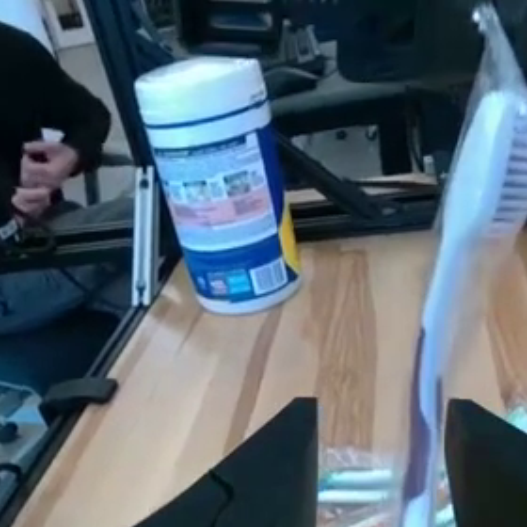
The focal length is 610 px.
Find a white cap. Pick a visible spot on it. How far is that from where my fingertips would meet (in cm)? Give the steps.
Where the fingertips would meet: pixel (384, 424), depth ≈ 10.9 cm
White cap: pixel (200, 89), depth ≈ 47.9 cm
Forward = object depth − fingertip depth = 47.9 − 10.9 = 37.0 cm
Right of the fingertips ≈ -10.8 cm
Down from the fingertips ≈ -20.0 cm
Distance = √(forward² + right² + down²) = √(37.0² + (-10.8)² + (-20.0)²) = 43.4 cm
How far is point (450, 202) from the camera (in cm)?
13.4
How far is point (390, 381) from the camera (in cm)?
46.0
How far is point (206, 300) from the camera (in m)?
0.582
